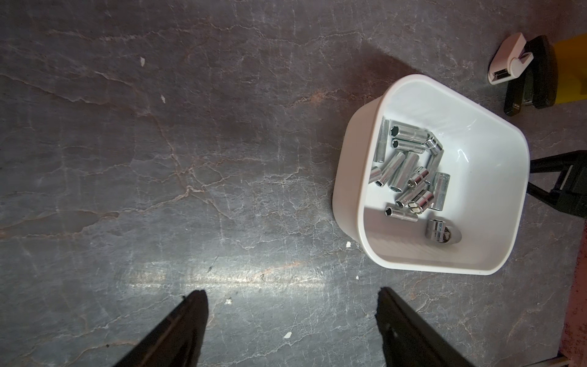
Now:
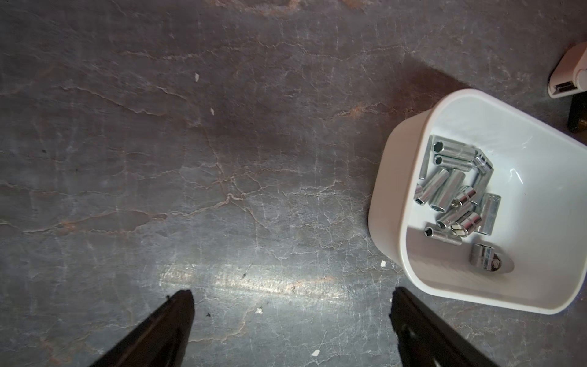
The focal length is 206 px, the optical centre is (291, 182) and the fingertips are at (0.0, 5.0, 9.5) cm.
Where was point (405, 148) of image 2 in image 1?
[361, 133]
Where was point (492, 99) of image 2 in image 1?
[438, 84]
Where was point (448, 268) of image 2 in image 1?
[407, 243]
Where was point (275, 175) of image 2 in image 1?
[237, 165]
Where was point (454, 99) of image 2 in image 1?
[403, 84]
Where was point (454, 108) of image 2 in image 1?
[406, 93]
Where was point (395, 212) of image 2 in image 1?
[353, 195]
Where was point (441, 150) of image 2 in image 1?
[397, 134]
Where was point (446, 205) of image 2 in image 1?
[403, 186]
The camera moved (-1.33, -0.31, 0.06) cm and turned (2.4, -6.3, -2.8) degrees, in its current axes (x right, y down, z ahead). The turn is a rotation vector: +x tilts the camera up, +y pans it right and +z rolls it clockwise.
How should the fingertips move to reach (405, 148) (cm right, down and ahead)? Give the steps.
In image 1: (361, 133)
Lens distortion: small
Without the rotation = (361, 133) rotated by (-2.4, 6.3, 2.8) degrees = (389, 144)
Shift in x = 389 - 405 = -16 px
Pixels from centre = 389 - 291 = 98 px
Depth = (focal length * move right - pixels from centre * move ahead) / shift = (206 * (-1.33) - 98 * 0.06) / (-16) = (-273.98 - 5.88) / (-16) = -279.86 / (-16) = 17.5 cm
Right of the camera ~ 9.7 cm
Down from the camera ~ -2.7 cm
From the fingertips = (right, down, depth) - fingertips = (9.7, -2.7, 17.5) - (0.0, 5.0, 9.5) = (9.7, -7.7, 8.0) cm
Between the fingers? no
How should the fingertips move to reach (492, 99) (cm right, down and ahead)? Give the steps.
In image 1: (438, 84)
Lens distortion: small, but non-square pixels can throw off triangulation
Depth by eye ~ 17.5 cm
Right of the camera ~ 17.2 cm
Down from the camera ~ -6.6 cm
From the fingertips = (right, down, depth) - fingertips = (17.2, -6.6, 17.5) - (0.0, 5.0, 9.5) = (17.2, -11.6, 8.0) cm
Between the fingers? no
